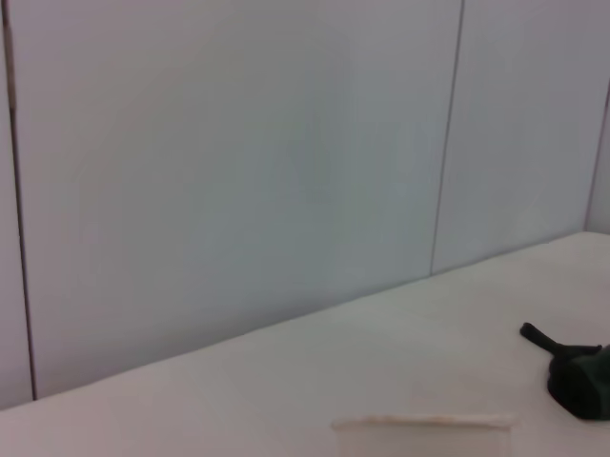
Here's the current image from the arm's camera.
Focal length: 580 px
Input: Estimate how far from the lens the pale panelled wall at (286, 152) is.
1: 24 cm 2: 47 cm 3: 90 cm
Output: 2: 47 cm
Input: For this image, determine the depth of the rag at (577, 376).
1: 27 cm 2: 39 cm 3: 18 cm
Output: 2: 39 cm
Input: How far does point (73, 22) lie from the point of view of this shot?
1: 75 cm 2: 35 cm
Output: 2: 35 cm
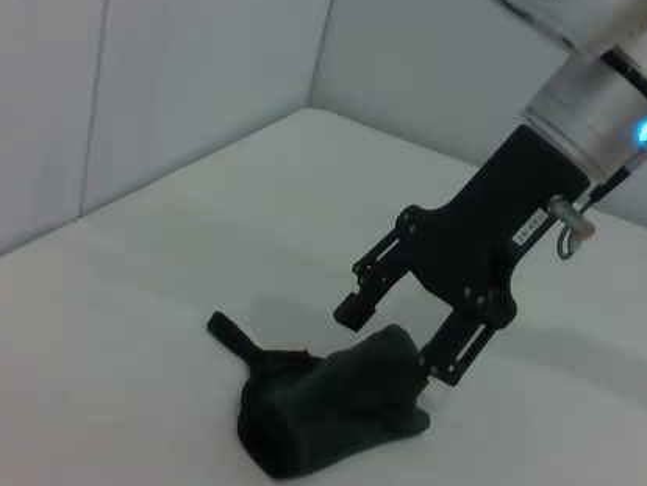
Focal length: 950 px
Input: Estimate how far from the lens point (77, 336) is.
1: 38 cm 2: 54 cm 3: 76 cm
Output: 2: 54 cm
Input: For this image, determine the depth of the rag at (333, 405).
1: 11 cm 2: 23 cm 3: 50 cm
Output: 3: 50 cm
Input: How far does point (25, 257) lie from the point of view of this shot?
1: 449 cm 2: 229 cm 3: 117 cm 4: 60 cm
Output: 4: 60 cm
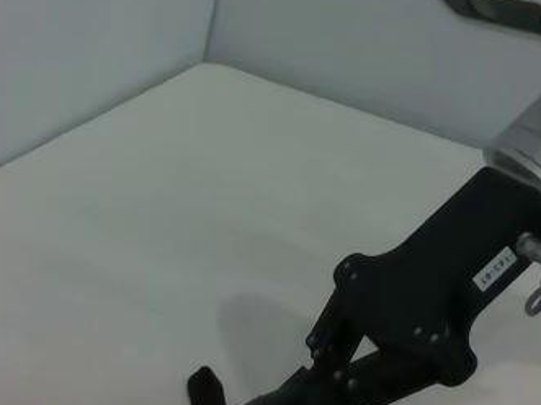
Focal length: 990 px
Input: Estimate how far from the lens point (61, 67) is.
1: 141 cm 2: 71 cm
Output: 2: 71 cm
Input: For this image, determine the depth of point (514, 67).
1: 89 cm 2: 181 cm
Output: 1: 89 cm
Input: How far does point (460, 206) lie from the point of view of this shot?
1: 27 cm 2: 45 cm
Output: 2: 45 cm
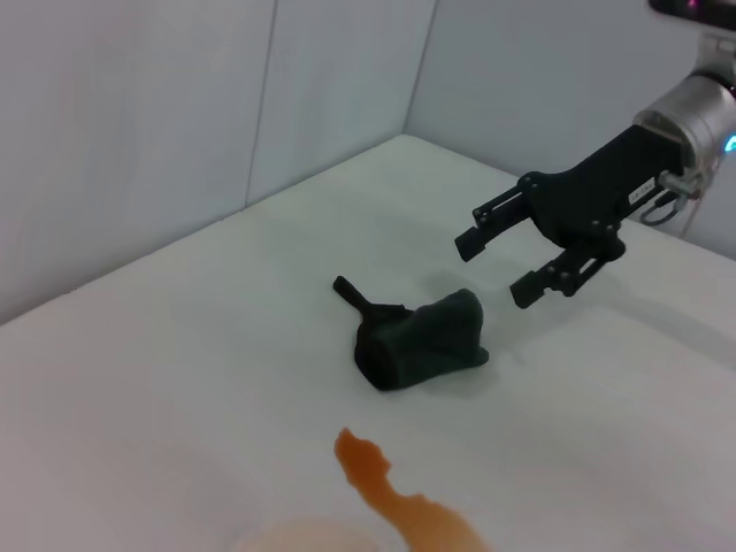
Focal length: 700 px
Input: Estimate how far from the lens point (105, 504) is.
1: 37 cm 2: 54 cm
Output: 1: 37 cm
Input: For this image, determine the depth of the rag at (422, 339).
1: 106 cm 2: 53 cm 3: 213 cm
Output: 2: 53 cm
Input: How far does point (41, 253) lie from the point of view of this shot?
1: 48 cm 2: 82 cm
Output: 1: 48 cm
